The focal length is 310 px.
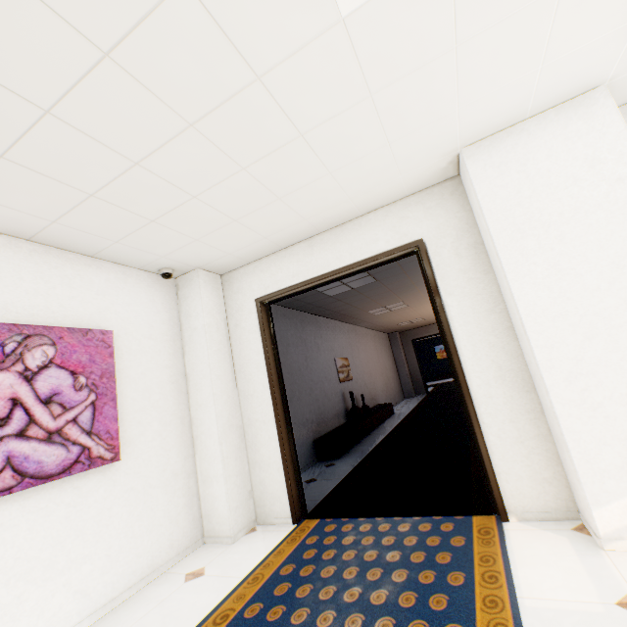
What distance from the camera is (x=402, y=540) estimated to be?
8.36ft

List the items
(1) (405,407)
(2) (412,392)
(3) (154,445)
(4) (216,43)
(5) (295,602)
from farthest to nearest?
(2) (412,392), (1) (405,407), (3) (154,445), (5) (295,602), (4) (216,43)

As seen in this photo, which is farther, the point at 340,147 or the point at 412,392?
the point at 412,392

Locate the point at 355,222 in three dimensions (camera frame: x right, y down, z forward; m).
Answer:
(0.45, -0.99, 3.42)

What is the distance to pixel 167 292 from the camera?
3.81 m

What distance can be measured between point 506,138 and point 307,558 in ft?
12.3

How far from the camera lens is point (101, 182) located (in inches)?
86.4

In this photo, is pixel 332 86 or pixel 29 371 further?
pixel 29 371

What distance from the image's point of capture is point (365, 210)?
3.29 meters

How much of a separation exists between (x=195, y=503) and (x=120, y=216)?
2.96 metres

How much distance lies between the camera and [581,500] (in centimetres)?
215

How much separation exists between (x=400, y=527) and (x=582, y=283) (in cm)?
244

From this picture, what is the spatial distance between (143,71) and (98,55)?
0.18 m

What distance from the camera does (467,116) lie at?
7.50 ft

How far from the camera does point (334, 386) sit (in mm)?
7504

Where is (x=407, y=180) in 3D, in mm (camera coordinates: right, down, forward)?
(873, -1238, 2924)

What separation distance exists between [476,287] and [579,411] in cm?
119

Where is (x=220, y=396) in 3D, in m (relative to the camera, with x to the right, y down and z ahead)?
(-1.05, 0.94, 3.57)

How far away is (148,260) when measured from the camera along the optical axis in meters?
3.38

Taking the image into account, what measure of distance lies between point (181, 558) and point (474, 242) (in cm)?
411

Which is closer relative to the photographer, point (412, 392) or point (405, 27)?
point (405, 27)

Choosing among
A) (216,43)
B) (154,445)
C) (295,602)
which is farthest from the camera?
(154,445)

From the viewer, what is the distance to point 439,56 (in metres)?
1.79
